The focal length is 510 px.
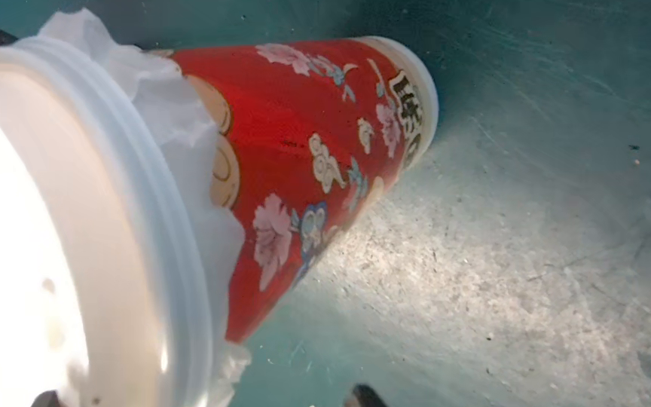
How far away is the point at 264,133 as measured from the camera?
0.121 metres

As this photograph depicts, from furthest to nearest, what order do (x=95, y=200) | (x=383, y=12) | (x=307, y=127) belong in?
(x=383, y=12) > (x=307, y=127) > (x=95, y=200)

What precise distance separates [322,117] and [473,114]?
0.317ft

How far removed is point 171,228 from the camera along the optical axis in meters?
0.090

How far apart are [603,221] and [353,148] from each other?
105 millimetres

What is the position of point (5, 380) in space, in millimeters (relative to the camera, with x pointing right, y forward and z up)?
(-72, 105, -38)

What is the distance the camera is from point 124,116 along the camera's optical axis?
8.7 centimetres

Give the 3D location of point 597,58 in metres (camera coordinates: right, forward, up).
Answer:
(0.088, 0.198, 0.048)

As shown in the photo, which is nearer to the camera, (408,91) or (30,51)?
(30,51)

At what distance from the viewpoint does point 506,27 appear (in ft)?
0.679

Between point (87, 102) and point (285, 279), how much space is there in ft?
0.212

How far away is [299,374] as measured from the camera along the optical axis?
1.027 ft

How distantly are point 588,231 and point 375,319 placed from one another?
101 millimetres

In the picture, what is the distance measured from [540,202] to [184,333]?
16.6cm

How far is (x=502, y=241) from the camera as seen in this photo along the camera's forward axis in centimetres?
23.3

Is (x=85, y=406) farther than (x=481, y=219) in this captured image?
No

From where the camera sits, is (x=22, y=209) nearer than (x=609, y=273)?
Yes

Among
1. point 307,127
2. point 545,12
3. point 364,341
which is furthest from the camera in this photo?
point 364,341

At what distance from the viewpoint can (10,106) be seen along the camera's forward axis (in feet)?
0.271

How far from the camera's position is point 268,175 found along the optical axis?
119mm

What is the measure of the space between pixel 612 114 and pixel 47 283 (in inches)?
7.46

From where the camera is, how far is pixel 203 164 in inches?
3.92

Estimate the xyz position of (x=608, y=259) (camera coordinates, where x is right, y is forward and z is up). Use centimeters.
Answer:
(9.6, 21.7, -1.6)
